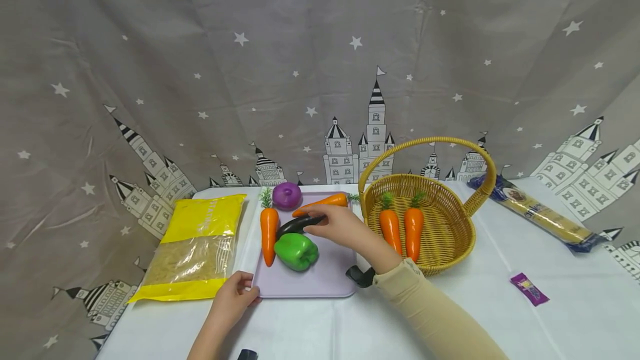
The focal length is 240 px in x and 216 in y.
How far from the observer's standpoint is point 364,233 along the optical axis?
37.5cm

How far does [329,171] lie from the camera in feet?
2.238

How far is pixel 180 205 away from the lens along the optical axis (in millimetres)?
630

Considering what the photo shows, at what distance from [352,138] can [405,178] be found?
7.16 inches

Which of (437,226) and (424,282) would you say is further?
(437,226)

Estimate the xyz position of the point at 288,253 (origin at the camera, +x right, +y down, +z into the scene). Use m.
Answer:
(-0.084, 0.165, 0.486)

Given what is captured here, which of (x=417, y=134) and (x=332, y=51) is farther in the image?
(x=417, y=134)

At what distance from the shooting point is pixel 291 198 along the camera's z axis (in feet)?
2.036

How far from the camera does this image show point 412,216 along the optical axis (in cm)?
56.8

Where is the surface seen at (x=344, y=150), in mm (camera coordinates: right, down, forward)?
(36, -87, 632)

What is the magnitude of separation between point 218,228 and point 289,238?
0.185 meters

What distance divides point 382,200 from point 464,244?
0.215m

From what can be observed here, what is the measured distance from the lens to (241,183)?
724mm

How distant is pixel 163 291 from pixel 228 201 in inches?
9.71

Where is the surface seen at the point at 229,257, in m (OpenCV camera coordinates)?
(-0.219, 0.186, 0.522)

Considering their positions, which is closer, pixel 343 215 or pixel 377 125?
pixel 343 215

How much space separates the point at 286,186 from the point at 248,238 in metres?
0.169

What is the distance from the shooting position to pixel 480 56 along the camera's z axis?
1.501 ft

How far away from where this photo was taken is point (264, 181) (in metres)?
0.716

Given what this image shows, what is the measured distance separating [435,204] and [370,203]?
172 millimetres

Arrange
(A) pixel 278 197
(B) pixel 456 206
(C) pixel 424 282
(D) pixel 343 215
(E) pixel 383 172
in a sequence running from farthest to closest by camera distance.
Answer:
(E) pixel 383 172
(A) pixel 278 197
(B) pixel 456 206
(D) pixel 343 215
(C) pixel 424 282

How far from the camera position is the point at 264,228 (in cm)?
56.0

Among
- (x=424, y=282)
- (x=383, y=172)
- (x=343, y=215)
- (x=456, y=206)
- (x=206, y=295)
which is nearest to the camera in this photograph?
(x=424, y=282)
